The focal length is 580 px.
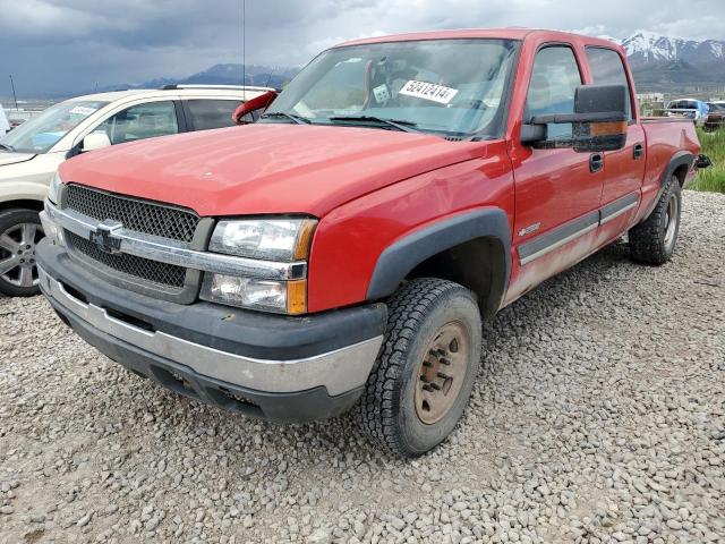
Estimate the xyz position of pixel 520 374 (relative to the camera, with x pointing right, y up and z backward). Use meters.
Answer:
(0.91, -0.59, -3.35)

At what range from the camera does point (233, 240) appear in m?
1.98

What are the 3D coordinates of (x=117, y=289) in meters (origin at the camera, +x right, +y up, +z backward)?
(-0.96, -0.07, -2.30)

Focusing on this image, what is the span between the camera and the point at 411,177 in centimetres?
227

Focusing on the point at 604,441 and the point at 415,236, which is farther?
the point at 604,441

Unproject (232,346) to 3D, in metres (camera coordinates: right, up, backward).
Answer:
(-0.43, -0.25, -1.93)

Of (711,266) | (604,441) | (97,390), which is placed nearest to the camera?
(604,441)

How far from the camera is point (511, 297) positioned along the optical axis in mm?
3068

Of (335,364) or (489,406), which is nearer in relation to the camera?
(335,364)

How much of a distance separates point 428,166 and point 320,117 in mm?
1139

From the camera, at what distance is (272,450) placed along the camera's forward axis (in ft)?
8.84

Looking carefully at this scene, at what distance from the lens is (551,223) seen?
3145 millimetres

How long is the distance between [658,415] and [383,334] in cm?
166

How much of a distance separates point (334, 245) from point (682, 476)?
1807mm

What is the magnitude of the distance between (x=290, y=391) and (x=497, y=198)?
52.0 inches

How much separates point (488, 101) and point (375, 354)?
1.45 m

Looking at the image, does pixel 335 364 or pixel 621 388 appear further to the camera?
pixel 621 388

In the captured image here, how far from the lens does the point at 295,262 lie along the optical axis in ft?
6.27

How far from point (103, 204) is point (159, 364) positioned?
29.6 inches

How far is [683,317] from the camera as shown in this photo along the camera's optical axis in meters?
4.11

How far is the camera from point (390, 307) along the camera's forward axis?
2.36 meters

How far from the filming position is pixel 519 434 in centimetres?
279

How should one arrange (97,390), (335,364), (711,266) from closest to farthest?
(335,364) → (97,390) → (711,266)
